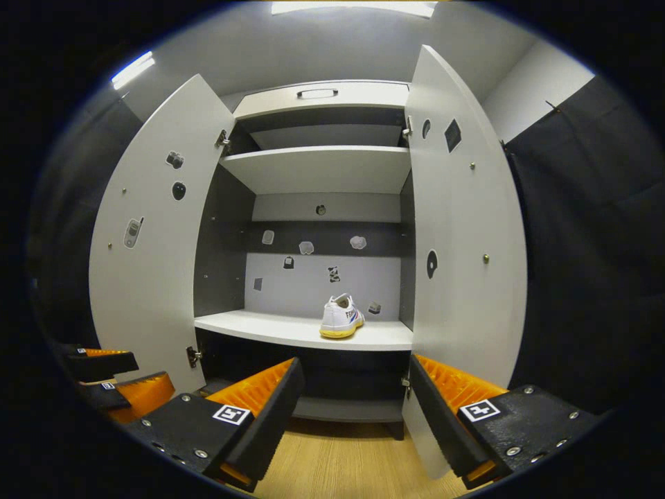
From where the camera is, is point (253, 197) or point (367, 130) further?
point (253, 197)

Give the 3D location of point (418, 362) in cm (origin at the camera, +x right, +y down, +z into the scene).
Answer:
(5.8, 8.9, 12.7)

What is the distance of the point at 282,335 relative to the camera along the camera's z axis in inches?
15.85

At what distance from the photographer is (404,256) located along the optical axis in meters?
0.60

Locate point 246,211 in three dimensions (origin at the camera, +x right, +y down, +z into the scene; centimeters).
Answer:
(-28.5, -14.3, 68.2)

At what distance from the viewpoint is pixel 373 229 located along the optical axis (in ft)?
2.24

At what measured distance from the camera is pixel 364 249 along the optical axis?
67.6 cm

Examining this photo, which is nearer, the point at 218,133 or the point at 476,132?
the point at 476,132

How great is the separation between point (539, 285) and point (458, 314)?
76.2 cm

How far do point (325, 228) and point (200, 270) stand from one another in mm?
401

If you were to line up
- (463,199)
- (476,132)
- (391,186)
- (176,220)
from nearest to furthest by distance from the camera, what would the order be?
1. (476,132)
2. (463,199)
3. (176,220)
4. (391,186)

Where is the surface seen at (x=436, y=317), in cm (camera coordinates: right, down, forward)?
(13.2, 10.0, 24.9)

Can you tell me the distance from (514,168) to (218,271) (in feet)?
4.33

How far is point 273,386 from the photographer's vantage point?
105 millimetres

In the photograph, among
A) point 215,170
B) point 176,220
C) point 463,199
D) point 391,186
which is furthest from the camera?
point 391,186

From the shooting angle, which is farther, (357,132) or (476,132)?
(357,132)

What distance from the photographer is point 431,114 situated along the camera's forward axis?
26.0cm

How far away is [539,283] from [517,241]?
2.682 ft

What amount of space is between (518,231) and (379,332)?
421mm

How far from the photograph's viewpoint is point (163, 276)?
1.115 feet

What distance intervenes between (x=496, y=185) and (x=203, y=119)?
22.55 inches

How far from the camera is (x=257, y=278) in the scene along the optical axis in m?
0.70

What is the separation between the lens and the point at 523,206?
68.9 centimetres
